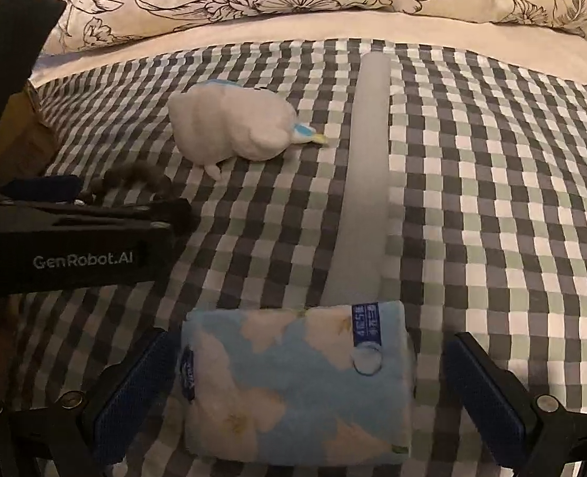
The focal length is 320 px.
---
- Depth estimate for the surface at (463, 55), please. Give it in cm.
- Maybe 19.8 centimeters.
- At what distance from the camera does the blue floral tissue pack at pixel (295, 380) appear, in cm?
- I'd say 9.0 centimeters.
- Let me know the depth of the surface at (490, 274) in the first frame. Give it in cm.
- That's 12.1 centimeters.
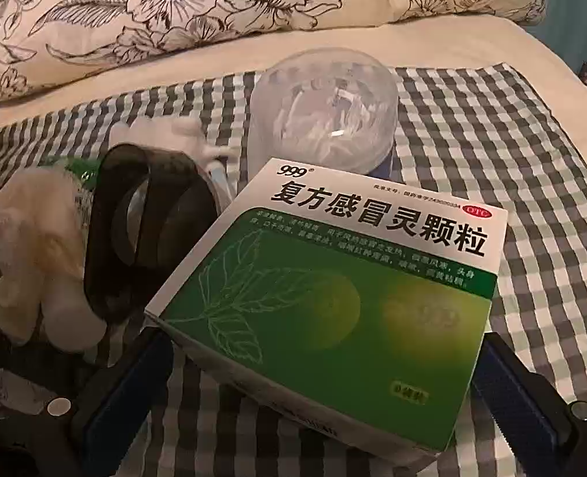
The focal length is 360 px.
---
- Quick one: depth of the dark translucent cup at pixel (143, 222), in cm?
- It's 13.3 centimeters away.
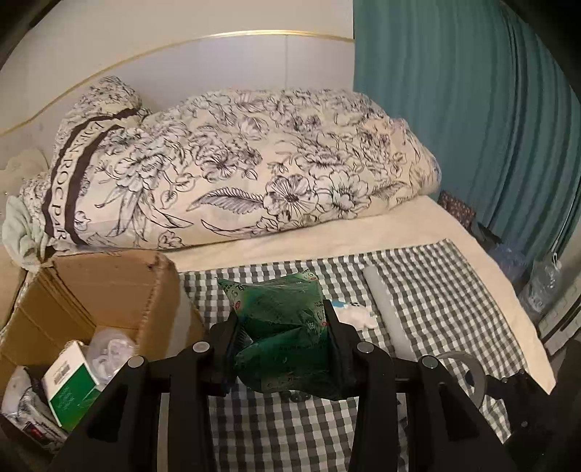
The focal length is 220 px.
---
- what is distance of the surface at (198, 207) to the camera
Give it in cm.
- It's 36.8 centimeters away.
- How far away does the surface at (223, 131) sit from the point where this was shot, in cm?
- Maybe 42.8 centimeters.
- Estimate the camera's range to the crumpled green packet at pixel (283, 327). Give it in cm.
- Approximately 9.0 centimeters.
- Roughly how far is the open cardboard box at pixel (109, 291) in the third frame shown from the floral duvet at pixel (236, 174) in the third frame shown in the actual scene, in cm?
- Best guess: 28.4 centimeters.
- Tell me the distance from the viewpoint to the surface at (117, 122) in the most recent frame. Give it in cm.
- Looks like 42.2 centimeters.
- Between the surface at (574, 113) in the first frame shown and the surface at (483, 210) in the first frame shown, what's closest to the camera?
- The surface at (483, 210) in the first frame shown is nearer.
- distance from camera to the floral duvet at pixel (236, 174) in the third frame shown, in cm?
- About 38.4 centimeters.
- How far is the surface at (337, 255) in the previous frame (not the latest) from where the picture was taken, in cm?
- It's roughly 10.9 centimeters from the lens.
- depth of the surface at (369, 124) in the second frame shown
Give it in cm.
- I'd estimate 13.9 centimeters.
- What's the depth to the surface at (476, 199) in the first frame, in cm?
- The surface at (476, 199) in the first frame sits about 14.2 centimeters away.
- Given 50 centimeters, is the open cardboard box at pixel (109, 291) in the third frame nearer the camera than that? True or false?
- True
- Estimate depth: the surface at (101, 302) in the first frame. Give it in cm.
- Roughly 14.1 centimeters from the viewpoint.
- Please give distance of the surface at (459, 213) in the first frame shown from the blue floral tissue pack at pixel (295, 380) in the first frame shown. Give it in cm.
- Just about 10.8 centimeters.
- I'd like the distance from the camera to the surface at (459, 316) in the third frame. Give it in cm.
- Roughly 26.7 centimeters.
